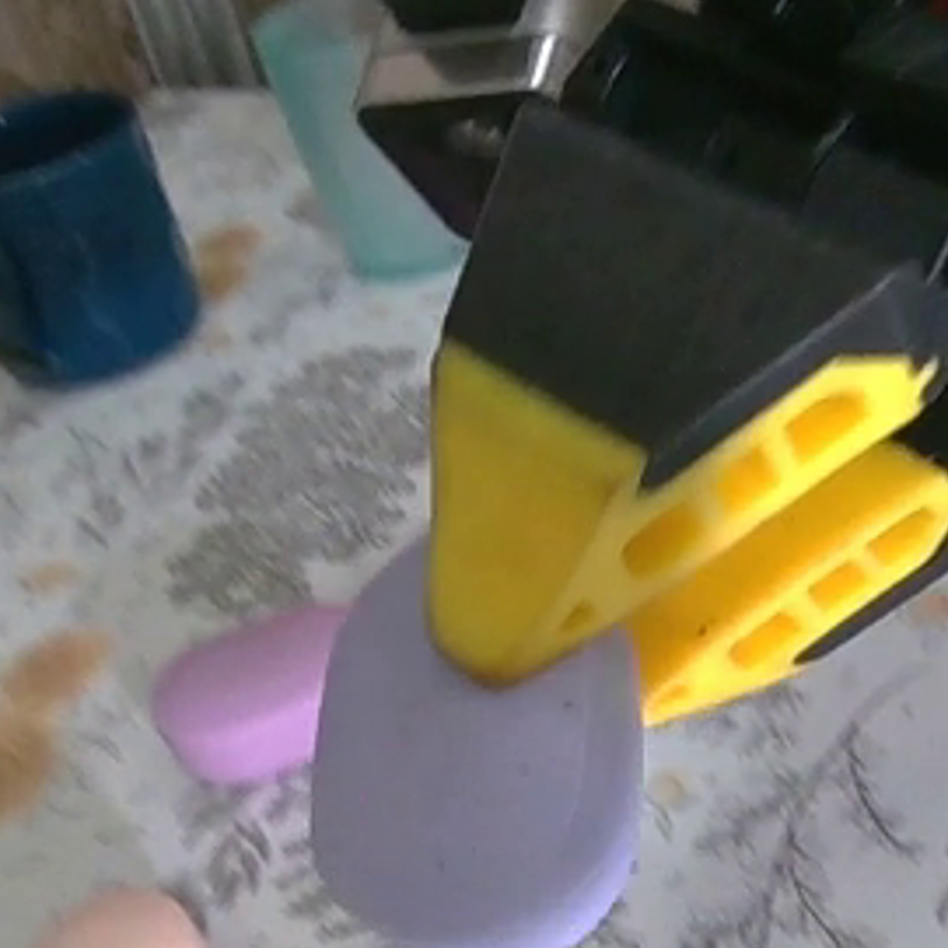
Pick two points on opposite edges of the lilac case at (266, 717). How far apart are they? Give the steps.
Physical span: about 4.0 cm
Edges: (237, 631), (284, 770)
Span in the image = sqrt((284 - 237)^2 + (770 - 631)^2) = 147 px
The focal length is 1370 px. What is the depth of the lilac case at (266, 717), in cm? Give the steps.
Depth = focal length * physical span / span in the image = 1370 * 4.0 / 147 = 37.3 cm
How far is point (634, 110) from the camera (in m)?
0.174
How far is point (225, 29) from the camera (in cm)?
79.2
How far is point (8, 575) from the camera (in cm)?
44.4
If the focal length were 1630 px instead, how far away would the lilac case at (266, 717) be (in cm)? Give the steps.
Depth = focal length * physical span / span in the image = 1630 * 4.0 / 147 = 44.4 cm
